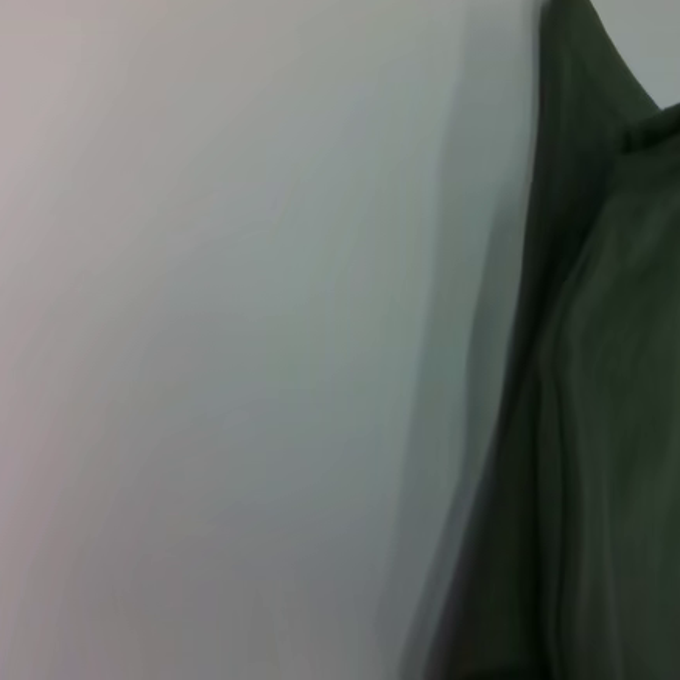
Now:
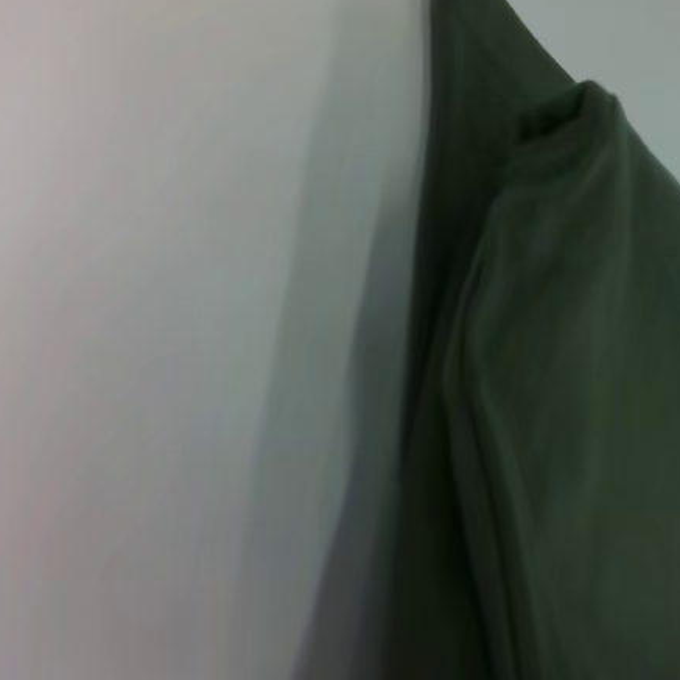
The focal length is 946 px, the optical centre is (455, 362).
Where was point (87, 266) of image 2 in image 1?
[273, 233]
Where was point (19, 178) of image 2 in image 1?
[224, 151]
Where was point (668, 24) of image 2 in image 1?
out of view
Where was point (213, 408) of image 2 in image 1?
[365, 368]
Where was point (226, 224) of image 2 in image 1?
[377, 208]
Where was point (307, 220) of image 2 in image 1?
[439, 211]
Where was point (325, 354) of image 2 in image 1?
[452, 331]
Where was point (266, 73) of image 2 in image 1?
[410, 79]
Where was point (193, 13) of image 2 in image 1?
[355, 21]
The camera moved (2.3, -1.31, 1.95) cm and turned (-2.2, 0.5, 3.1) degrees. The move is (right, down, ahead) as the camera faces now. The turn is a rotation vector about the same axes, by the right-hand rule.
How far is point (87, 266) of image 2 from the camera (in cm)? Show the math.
Match in image 1: (273, 233)
Lens distortion: small
Corrected for the turn = (273, 233) rotated by (2.2, -0.5, -3.1) degrees = (256, 206)
Parallax in x = 256 − 87 = 169 px
Pixels from centre = 256 − 455 = -199 px
Depth = (focal length × move right − pixels from centre × move ahead) ÷ parallax = (946 × 2.3 − (-199) × 1.95) ÷ 169 = (2175.8 − (-388.05)) ÷ 169 = 2563.85 ÷ 169 = 15.2 cm
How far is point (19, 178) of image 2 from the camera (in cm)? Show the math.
Match in image 1: (224, 151)
Lens distortion: small
Corrected for the turn = (224, 151) rotated by (2.2, -0.5, -3.1) degrees = (201, 125)
Parallax in x = 201 − 19 = 182 px
Pixels from centre = 201 − 455 = -254 px
Depth = (focal length × move right − pixels from centre × move ahead) ÷ parallax = (946 × 2.3 − (-254) × 1.95) ÷ 182 = (2175.8 − (-495.3)) ÷ 182 = 2671.1 ÷ 182 = 14.7 cm
